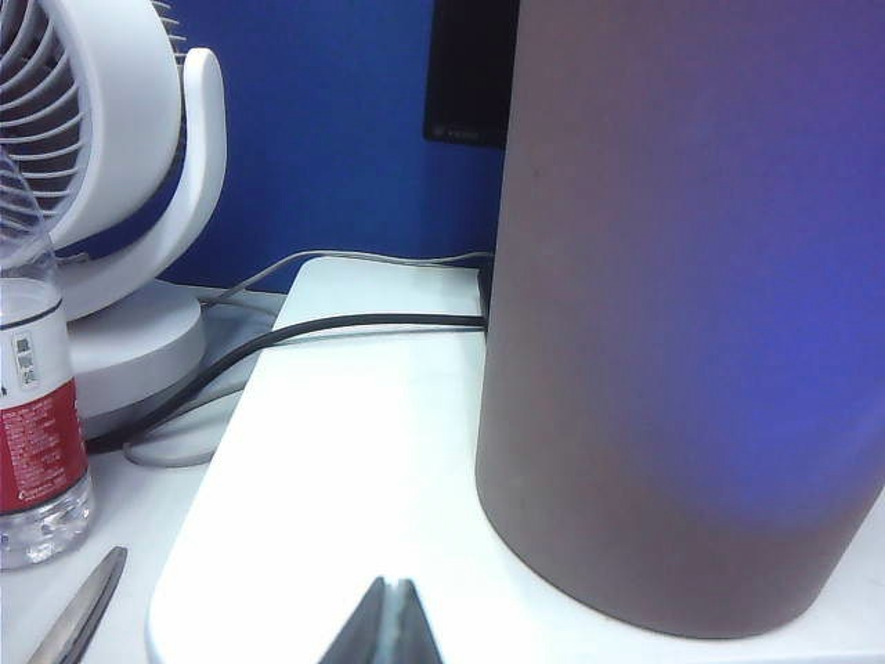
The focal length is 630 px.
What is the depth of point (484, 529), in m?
0.286
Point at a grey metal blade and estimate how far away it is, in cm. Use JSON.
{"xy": [76, 609], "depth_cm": 28.5}
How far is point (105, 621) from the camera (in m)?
0.287
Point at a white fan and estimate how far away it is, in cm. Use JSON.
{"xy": [98, 139], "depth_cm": 32.6}
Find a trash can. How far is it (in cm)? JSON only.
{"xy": [692, 320], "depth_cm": 18.9}
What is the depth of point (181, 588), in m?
0.239
